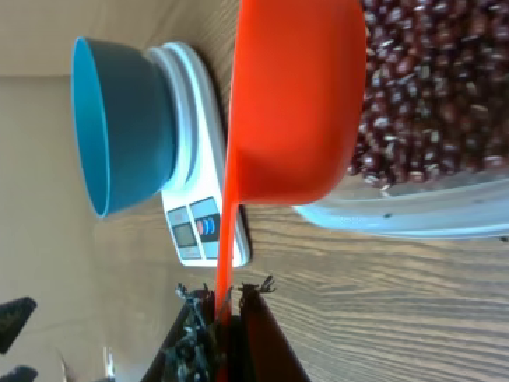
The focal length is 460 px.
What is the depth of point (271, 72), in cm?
9.2
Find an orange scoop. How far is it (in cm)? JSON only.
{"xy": [299, 69], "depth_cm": 9.2}
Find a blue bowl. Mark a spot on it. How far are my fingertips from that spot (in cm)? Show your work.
Where the fingertips would meet: pixel (237, 316), depth ≈ 9.5 cm
Blue bowl: pixel (125, 128), depth ≈ 35.5 cm
Ahead = object depth - fingertip depth = 35.5 - 9.5 = 26.0 cm
Right of the fingertips ≈ -8.8 cm
Down from the fingertips ≈ -5.1 cm
Distance = √(ahead² + right² + down²) = √(26.0² + (-8.8)² + (-5.1)²) = 27.9 cm
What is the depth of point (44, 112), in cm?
114.0
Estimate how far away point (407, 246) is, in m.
0.228
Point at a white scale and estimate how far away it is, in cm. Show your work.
Position in the image: (193, 188)
Edges: (182, 44), (202, 265)
Span in the image = √((202 - 182)² + (265 - 44)²) = 222 px
Physical span ≈ 21.2 cm
Depth = focal length · physical span / span in the image = 460 · 21.2 / 222 = 43.9 cm
